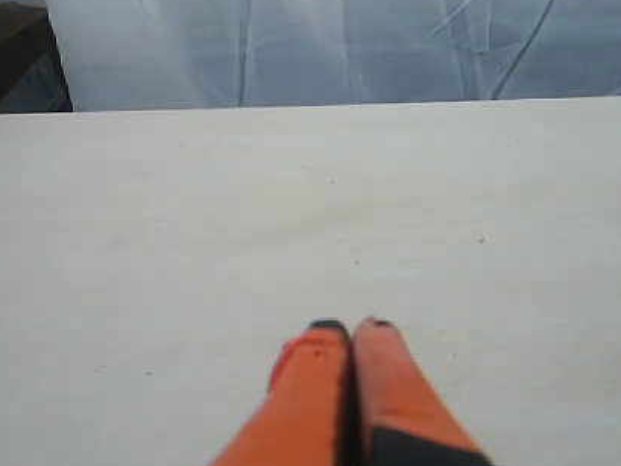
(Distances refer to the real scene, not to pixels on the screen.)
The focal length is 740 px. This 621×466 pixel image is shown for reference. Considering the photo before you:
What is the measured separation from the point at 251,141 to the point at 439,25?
0.29 metres

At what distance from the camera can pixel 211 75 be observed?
834mm

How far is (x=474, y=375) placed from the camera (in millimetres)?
397

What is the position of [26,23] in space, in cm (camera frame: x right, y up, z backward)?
(-35.6, 26.4, -94.6)

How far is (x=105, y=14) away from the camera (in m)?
0.80

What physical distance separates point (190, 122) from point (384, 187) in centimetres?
22.4

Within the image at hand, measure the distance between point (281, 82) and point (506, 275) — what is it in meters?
0.45

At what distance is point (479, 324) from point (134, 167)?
12.94 inches

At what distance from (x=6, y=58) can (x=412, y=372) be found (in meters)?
0.94

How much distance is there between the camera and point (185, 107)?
851 millimetres

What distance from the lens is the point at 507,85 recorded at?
0.83 m

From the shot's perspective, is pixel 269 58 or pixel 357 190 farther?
pixel 269 58

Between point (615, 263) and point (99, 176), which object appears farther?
point (99, 176)

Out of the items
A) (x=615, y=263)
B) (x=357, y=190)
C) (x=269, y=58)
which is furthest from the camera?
(x=269, y=58)

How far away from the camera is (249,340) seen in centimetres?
43.3

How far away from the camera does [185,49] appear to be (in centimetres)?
81.7

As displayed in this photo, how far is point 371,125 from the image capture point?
668 mm

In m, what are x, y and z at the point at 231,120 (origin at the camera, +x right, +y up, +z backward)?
(-0.074, 0.105, -0.697)

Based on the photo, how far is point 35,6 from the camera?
980 millimetres

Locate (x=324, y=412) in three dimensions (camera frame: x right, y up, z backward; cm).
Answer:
(0.2, -2.1, -8.9)

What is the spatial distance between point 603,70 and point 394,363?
80.5 centimetres

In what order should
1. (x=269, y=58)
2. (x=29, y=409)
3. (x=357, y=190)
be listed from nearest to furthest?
(x=29, y=409), (x=357, y=190), (x=269, y=58)
